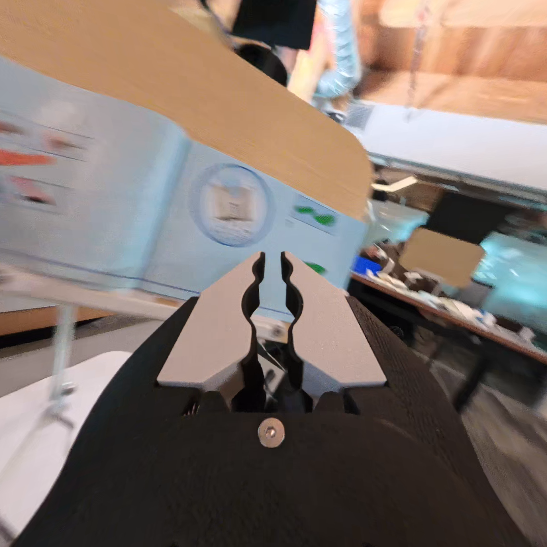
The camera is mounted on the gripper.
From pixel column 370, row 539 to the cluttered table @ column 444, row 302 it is 1.700 meters.
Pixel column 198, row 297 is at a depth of 0.096 meters.
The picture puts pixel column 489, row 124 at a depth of 2.784 meters.
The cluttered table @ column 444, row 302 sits 1.392 meters from the camera.
